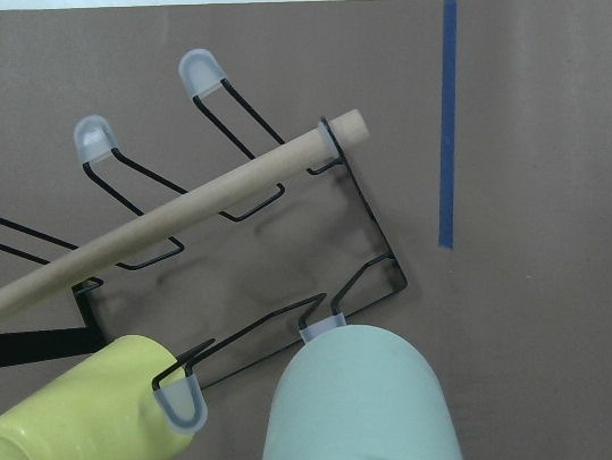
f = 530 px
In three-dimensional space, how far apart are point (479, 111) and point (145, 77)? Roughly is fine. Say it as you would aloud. two hundred sixty-seven millimetres
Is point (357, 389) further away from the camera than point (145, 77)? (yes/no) no
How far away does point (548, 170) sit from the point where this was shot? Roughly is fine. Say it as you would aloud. three hundred seventy-three millimetres
